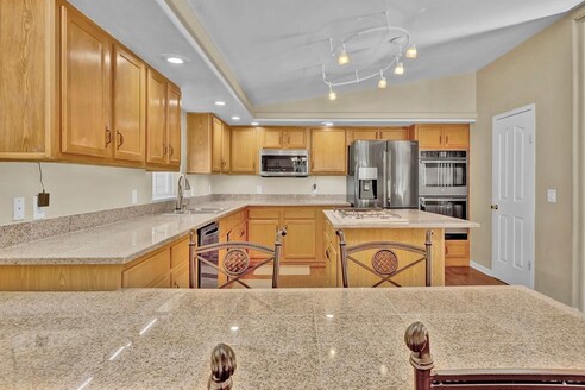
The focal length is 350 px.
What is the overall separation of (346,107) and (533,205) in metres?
2.67

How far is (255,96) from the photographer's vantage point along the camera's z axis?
449 cm

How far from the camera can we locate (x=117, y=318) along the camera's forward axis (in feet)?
3.76

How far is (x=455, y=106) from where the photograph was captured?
4844mm

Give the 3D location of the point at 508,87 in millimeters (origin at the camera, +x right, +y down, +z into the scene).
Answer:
(2574, -1287, 4001)

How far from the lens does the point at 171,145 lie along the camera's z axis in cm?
309

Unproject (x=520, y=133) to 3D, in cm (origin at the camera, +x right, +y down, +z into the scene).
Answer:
(254, -69, 375)

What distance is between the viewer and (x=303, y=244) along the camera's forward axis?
16.6ft

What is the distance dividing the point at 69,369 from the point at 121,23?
1.74 m

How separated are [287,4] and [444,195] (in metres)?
3.80

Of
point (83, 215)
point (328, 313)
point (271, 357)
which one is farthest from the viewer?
point (83, 215)

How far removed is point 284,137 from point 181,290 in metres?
4.18

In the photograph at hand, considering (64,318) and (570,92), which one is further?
(570,92)

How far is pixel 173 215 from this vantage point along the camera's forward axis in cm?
336

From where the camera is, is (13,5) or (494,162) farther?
(494,162)

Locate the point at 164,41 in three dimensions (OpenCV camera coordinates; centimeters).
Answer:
(-77, -93, 209)

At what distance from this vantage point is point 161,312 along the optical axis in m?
1.18

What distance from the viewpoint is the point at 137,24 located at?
6.15 ft

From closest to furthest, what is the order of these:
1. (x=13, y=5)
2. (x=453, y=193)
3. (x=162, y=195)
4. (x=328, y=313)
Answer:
(x=328, y=313)
(x=13, y=5)
(x=162, y=195)
(x=453, y=193)

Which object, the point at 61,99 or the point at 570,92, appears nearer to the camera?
the point at 61,99

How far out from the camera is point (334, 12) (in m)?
2.36

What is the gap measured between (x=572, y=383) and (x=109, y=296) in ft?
4.73

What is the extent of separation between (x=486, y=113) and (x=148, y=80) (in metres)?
4.16
